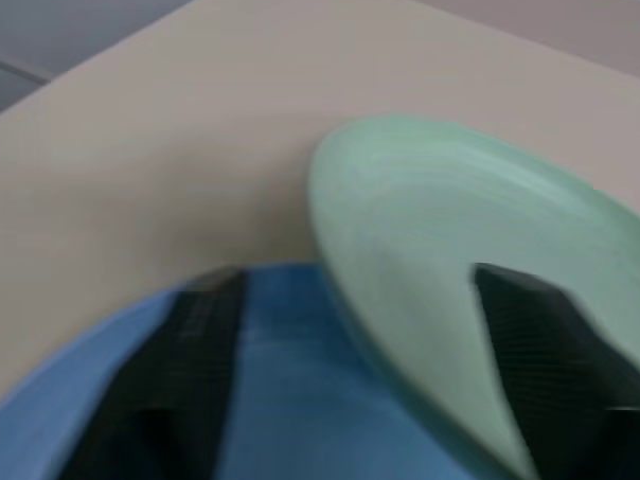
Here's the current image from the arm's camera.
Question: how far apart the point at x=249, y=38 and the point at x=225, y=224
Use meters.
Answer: I'd say 0.167 m.

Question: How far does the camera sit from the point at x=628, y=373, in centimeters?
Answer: Depth: 6.5 cm.

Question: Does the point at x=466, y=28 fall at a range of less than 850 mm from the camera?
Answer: yes

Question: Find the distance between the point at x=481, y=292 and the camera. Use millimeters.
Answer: The point at x=481, y=292 sits about 101 mm away.

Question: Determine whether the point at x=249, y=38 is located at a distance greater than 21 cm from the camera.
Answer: yes

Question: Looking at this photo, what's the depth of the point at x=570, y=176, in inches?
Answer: Roughly 8.8 in from the viewpoint.

